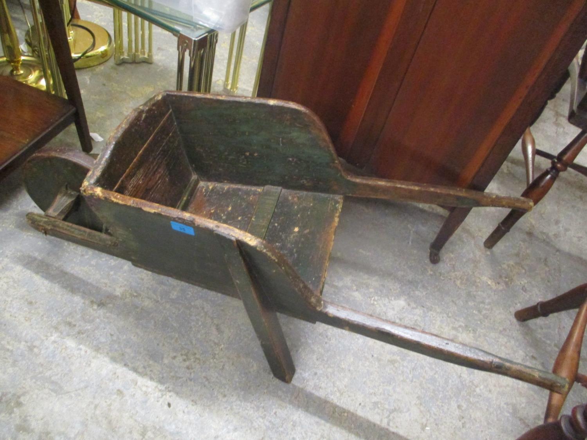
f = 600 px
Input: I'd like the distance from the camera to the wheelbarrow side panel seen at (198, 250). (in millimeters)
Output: Approx. 1095 mm
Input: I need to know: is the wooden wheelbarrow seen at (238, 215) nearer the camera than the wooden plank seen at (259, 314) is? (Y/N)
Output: N
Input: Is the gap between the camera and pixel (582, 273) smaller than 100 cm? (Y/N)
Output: N
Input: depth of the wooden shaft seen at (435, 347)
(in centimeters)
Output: Approx. 101.5 cm
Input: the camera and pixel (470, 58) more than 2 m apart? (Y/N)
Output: N
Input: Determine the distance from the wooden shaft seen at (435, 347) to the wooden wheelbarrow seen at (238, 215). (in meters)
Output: Approx. 0.561 m
